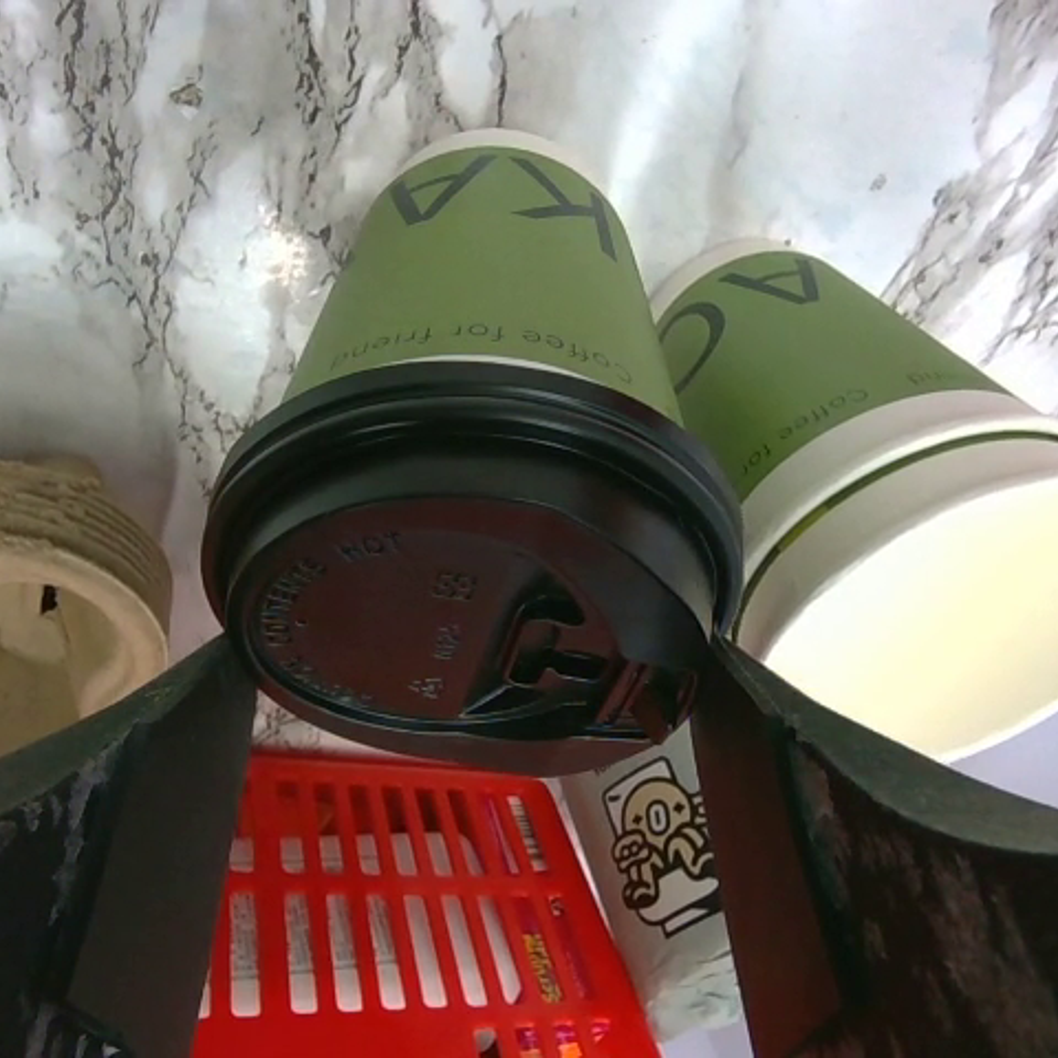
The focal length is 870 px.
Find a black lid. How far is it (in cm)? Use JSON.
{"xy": [474, 563], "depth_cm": 11.4}
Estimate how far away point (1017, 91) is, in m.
0.23
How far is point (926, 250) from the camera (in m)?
0.26
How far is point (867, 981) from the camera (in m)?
0.07
